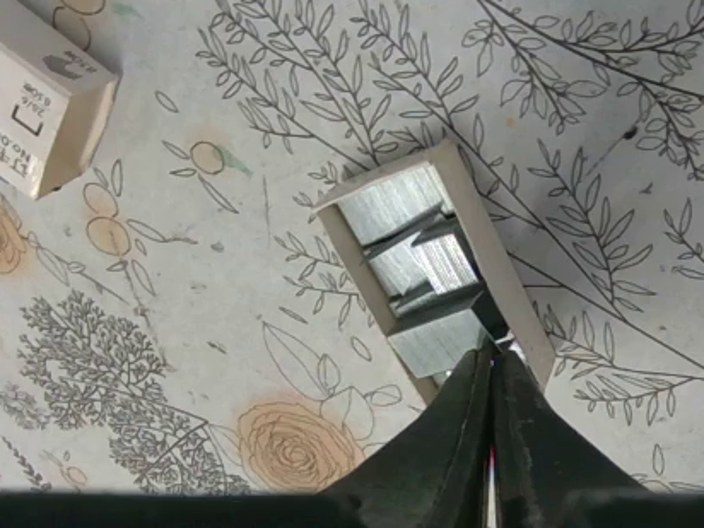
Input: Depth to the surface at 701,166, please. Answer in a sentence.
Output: From the lens, the surface at 701,166 is about 12.9 centimetres away.
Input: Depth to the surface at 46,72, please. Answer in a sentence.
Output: From the lens, the surface at 46,72 is about 16.6 centimetres away.
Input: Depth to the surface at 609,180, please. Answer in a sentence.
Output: From the lens, the surface at 609,180 is about 13.8 centimetres away.
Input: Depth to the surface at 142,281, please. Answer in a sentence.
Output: From the lens, the surface at 142,281 is about 20.6 centimetres away.
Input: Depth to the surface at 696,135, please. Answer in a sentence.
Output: From the lens, the surface at 696,135 is about 12.7 centimetres away.
